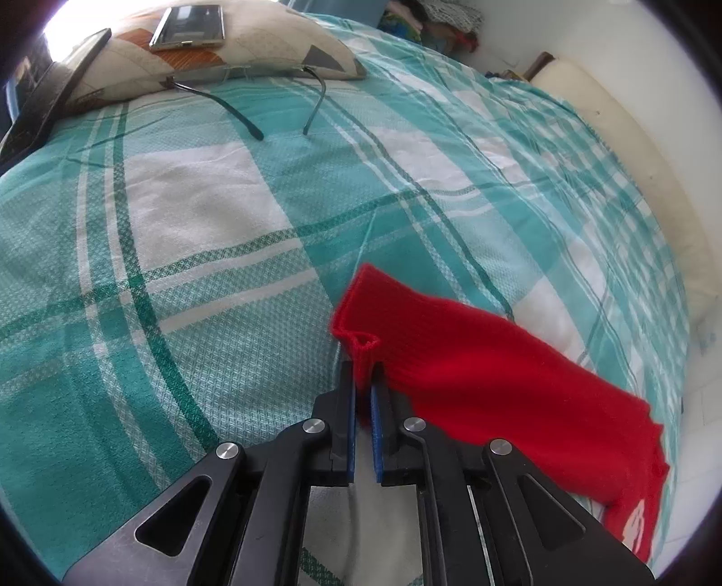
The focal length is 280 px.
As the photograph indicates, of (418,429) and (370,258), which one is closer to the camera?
(418,429)

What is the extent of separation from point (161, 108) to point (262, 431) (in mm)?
212

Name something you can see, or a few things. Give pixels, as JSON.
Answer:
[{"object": "patterned pillow", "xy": [216, 54]}, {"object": "phone", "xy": [189, 27]}, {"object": "dark tablet", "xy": [54, 90]}]

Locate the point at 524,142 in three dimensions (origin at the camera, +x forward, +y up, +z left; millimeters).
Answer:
(419, 317, -335)

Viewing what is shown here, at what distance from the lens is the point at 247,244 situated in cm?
11.2

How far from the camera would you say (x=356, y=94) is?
0.759 ft

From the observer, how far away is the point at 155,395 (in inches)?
2.82

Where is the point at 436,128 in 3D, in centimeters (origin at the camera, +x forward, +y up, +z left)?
(24.8, 18.2, -8.4)

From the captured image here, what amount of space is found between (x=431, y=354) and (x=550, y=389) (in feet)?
0.287

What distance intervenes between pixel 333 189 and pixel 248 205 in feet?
0.162

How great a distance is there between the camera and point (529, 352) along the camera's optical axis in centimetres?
14.0

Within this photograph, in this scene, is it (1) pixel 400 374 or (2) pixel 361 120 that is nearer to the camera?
(1) pixel 400 374

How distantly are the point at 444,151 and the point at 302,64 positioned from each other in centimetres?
18.0

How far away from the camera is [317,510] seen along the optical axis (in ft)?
0.255

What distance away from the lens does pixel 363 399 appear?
9.9 cm

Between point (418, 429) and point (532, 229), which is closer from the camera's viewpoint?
point (418, 429)

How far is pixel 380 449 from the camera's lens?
0.222 ft

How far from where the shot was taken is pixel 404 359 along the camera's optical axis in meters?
0.117
